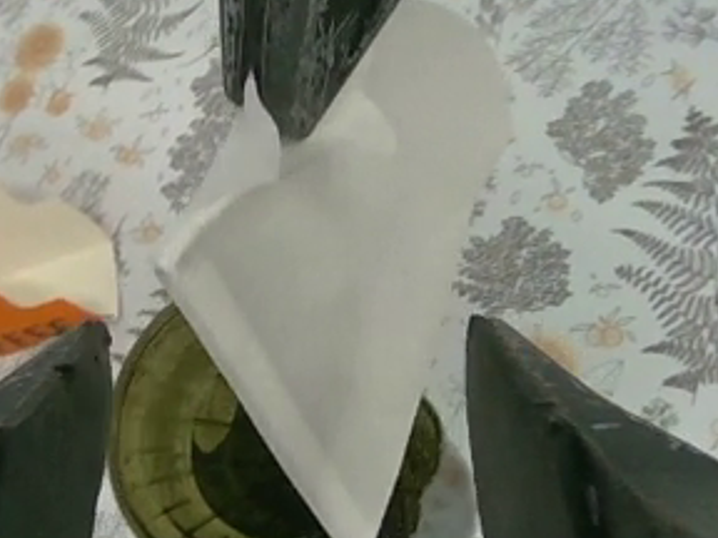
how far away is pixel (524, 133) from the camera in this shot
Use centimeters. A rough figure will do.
56 cm
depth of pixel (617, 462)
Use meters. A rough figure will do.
0.09 m
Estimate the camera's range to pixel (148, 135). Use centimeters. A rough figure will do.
63 cm
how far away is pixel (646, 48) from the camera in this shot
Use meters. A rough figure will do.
0.56 m
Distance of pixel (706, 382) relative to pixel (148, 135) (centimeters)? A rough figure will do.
37 cm
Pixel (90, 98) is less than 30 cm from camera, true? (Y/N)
N
